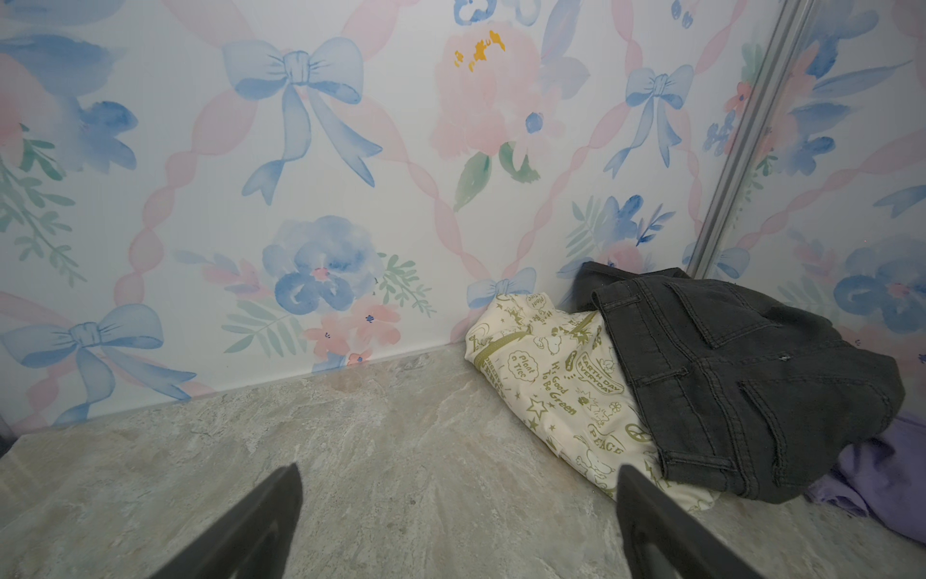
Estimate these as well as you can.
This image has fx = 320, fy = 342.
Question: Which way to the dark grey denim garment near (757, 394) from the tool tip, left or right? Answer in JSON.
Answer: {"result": "right"}

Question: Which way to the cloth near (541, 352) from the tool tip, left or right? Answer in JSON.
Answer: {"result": "right"}

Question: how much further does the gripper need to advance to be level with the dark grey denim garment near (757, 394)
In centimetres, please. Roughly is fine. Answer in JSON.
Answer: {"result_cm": 21}

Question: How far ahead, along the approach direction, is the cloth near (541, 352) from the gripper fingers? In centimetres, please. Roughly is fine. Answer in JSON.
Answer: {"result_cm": 31}

